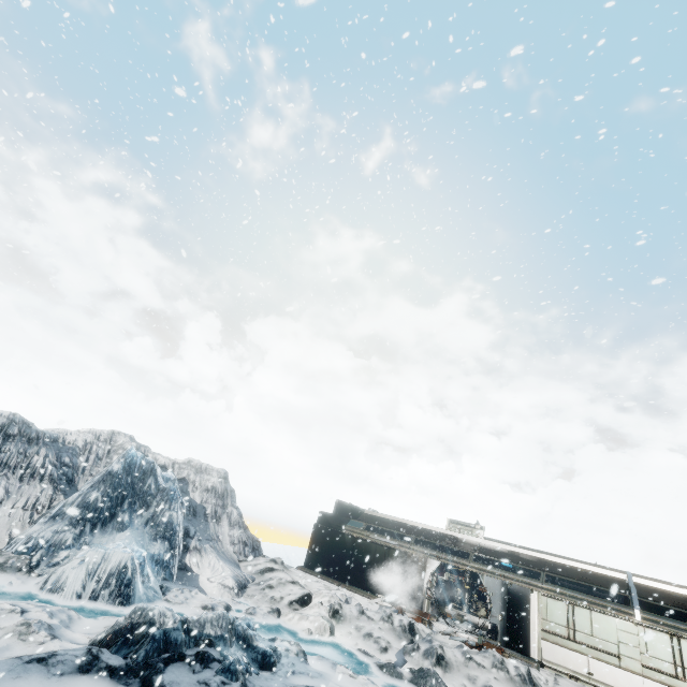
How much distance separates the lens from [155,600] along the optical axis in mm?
13438

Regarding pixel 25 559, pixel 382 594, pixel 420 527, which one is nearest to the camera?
pixel 25 559

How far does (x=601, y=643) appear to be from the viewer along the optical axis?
15070mm

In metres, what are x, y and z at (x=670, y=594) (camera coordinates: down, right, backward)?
(12.05, 15.72, -16.52)

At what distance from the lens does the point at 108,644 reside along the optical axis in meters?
8.95

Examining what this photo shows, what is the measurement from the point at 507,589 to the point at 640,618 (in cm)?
531

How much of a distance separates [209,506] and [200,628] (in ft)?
45.1

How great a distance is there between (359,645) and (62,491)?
16.4 m

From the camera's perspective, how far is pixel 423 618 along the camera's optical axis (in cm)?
1759

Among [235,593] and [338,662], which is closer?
[338,662]

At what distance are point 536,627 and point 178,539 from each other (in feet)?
60.5

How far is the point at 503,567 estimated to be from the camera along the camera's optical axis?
2567 cm

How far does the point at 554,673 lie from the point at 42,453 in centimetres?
2707

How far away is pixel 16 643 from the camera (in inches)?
328

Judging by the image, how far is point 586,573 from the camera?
18297mm

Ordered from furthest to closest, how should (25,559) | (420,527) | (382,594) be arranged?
(420,527), (382,594), (25,559)

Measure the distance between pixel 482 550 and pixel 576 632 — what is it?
228 inches

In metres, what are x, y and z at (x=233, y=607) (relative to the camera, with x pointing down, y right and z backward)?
(11.86, -4.95, -15.46)

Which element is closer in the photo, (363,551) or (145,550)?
(145,550)

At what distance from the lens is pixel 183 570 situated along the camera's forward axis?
1717 cm

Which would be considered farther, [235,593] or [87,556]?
[235,593]

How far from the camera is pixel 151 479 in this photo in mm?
20109

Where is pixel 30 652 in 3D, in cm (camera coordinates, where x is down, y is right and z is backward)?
(734, -744, -817)
